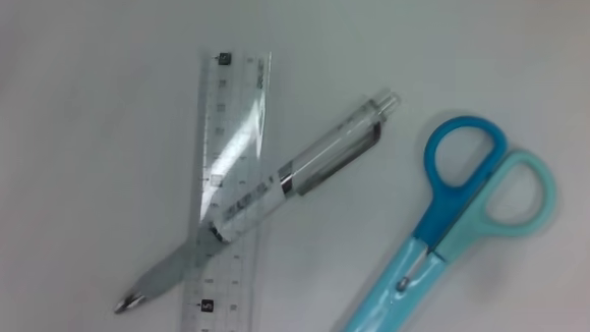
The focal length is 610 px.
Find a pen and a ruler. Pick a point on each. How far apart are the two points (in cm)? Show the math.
Pen: pixel (347, 142), depth ≈ 25.5 cm
Ruler: pixel (218, 294), depth ≈ 25.4 cm
Offset across the image ≈ 8.2 cm
Depth offset = 25.5 − 25.4 = 0.1 cm
Straight-line distance = √(offset across the image² + depth offset²) = √(8.2² + 0.1²) = 8.2 cm
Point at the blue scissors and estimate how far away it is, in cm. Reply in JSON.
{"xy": [455, 221], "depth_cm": 24.3}
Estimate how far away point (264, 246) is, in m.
0.26
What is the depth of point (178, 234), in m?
0.26
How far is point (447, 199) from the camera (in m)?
0.24
